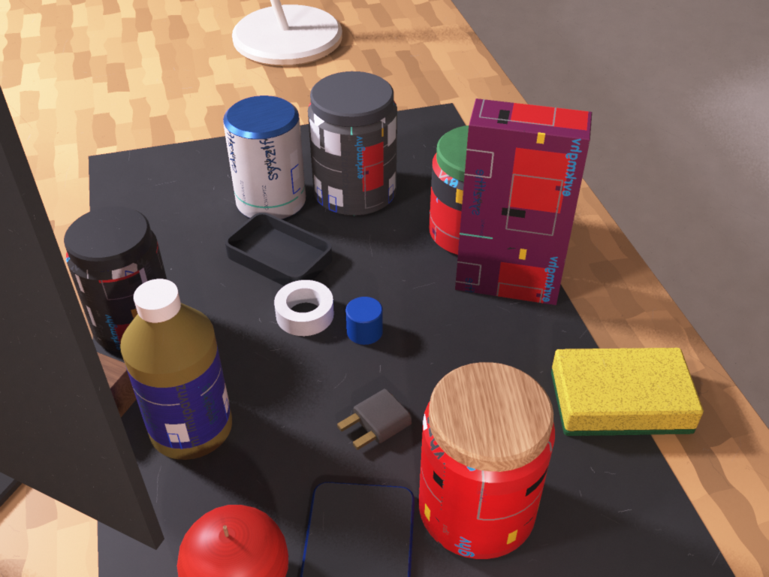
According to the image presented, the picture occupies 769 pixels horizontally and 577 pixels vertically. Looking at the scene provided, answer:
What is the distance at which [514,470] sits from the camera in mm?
530

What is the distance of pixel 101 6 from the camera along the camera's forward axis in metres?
1.222

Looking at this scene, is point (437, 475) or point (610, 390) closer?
point (437, 475)

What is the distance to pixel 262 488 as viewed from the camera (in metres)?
0.645

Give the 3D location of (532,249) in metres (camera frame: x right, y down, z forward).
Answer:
(0.131, -0.035, 0.745)

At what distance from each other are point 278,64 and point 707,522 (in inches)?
29.96

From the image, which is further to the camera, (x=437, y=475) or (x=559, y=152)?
(x=559, y=152)

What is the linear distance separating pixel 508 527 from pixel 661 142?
210.7 cm

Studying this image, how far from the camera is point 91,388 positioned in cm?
38.8

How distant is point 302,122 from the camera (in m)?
1.007

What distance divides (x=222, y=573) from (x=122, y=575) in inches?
4.26

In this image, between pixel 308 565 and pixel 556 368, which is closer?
pixel 308 565

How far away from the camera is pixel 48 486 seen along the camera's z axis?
0.506 metres

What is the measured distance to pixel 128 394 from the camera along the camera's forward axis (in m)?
0.692

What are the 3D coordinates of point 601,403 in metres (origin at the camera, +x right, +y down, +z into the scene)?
(0.173, 0.091, 0.667)

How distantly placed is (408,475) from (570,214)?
256mm

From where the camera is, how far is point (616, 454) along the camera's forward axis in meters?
0.667
